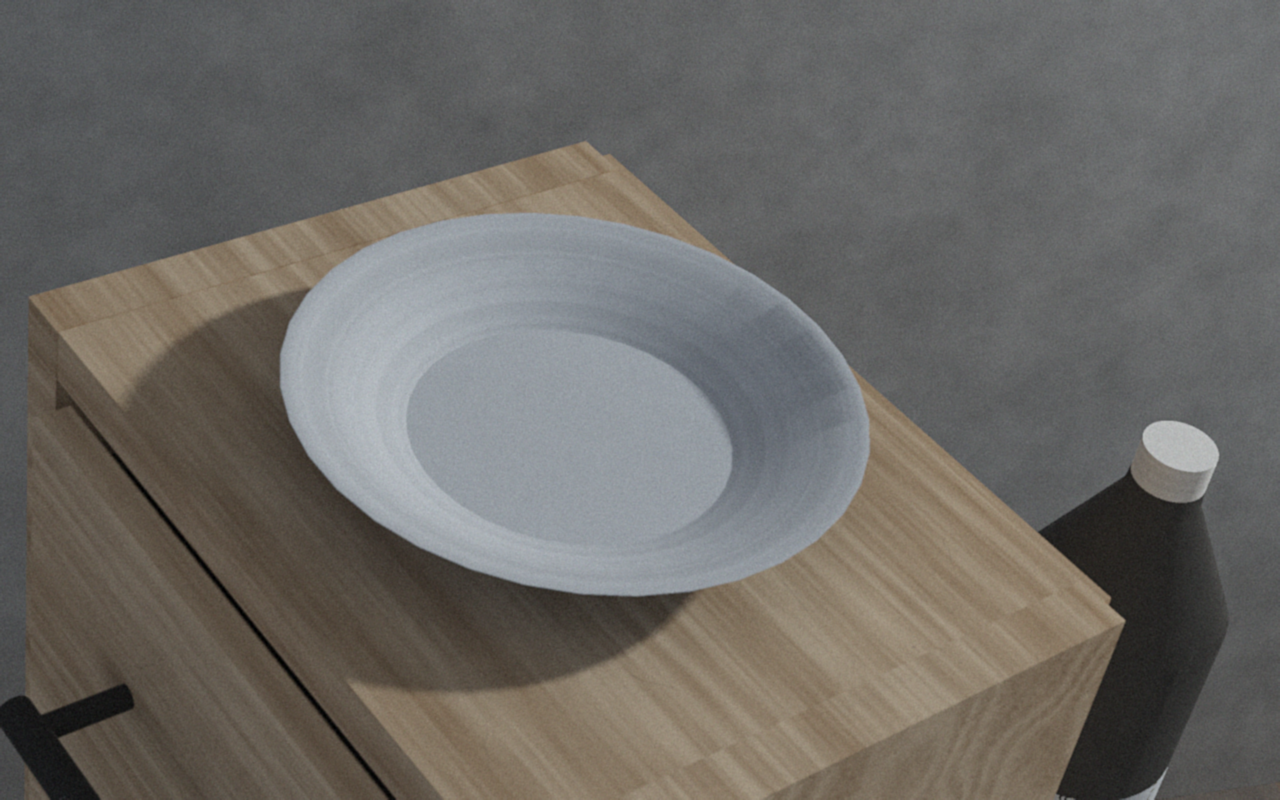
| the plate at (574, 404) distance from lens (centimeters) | 69 |
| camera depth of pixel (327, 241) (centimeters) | 74 |
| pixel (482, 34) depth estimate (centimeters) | 114 |
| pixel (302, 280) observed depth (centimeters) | 72 |
